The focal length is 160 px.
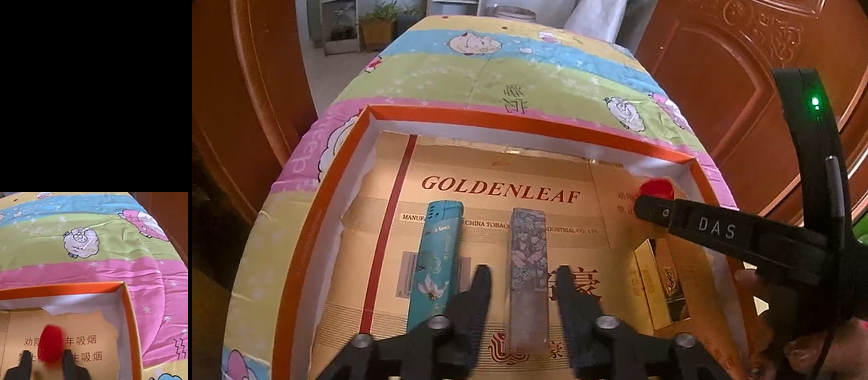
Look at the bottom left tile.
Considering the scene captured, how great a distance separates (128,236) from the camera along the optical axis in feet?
0.752

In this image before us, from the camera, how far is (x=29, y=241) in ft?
0.733

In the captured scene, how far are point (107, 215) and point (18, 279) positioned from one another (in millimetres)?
195

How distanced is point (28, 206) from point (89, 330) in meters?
0.330

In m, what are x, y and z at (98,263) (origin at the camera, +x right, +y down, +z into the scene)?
(0.006, -0.027, 0.191)

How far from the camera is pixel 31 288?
127 mm

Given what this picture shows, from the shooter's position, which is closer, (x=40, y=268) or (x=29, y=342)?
(x=29, y=342)

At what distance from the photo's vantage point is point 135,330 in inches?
4.17

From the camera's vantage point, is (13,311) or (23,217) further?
(23,217)

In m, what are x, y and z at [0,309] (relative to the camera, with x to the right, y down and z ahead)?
(-0.096, 0.022, 0.143)

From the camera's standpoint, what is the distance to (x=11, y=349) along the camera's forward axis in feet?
0.393

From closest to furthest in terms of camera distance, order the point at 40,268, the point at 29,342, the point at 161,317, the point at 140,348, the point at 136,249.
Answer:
the point at 140,348 → the point at 29,342 → the point at 161,317 → the point at 40,268 → the point at 136,249

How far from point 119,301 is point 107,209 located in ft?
0.737

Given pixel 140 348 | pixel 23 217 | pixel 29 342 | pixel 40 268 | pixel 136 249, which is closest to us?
pixel 140 348

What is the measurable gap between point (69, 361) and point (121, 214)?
270mm

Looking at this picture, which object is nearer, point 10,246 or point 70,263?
point 70,263

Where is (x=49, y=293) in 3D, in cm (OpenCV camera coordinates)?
(-3.9, 0.6, 13.2)

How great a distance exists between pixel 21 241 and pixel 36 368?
194mm

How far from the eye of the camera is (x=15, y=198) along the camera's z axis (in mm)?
387

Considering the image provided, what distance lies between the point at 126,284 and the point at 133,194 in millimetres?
1237

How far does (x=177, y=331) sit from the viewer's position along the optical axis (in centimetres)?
14.1

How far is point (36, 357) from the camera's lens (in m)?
0.117

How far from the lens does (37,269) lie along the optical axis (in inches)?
7.25
